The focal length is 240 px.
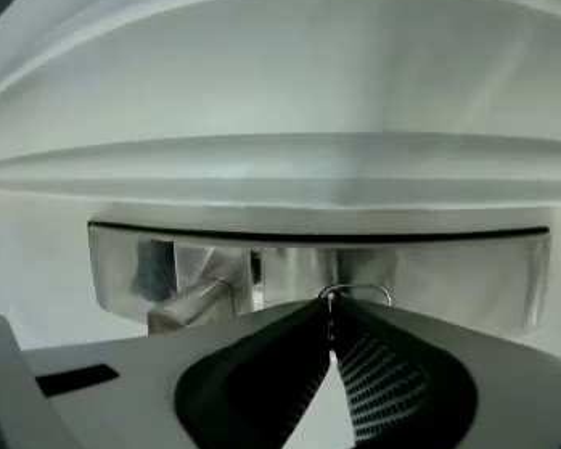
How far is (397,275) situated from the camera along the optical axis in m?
0.120

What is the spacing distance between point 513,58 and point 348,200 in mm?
98

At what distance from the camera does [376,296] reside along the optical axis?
12.3cm

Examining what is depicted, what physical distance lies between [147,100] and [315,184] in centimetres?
9.4

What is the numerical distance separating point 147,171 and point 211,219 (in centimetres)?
4.7

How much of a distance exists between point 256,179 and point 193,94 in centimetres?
4.9

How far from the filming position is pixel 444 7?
5.7 centimetres

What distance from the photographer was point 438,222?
11.1cm

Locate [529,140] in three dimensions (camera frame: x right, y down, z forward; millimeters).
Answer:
(109, -33, 67)

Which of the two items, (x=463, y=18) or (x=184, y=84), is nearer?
(x=463, y=18)

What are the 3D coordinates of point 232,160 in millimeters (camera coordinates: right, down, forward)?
(-22, -28, 108)

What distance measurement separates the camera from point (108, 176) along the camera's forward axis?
0.131 m

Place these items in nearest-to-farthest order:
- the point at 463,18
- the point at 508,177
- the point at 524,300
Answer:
the point at 463,18 < the point at 508,177 < the point at 524,300

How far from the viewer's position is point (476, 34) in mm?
58

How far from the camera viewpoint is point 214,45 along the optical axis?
0.089 meters

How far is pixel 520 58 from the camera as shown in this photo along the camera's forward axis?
0.055 metres

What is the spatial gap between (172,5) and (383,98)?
0.108m

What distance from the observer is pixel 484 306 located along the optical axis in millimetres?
111

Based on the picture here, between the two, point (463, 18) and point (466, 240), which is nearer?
point (463, 18)

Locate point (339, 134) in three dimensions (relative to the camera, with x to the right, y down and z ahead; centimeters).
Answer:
(2.3, -3.6, 9.1)

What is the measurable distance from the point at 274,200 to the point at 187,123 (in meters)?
0.055

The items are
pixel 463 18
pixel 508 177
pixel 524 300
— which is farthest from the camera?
pixel 524 300
